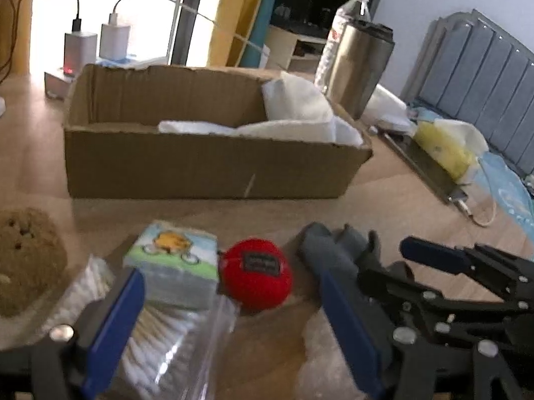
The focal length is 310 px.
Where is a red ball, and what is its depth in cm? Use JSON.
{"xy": [257, 275], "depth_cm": 17.8}
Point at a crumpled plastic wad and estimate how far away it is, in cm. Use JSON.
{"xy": [325, 373], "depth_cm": 12.2}
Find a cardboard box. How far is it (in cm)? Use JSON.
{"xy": [212, 167], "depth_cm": 23.1}
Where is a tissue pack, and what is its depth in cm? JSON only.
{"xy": [177, 260], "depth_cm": 14.5}
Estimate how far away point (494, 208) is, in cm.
39.4
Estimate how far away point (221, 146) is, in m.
0.216
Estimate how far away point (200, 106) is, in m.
0.322
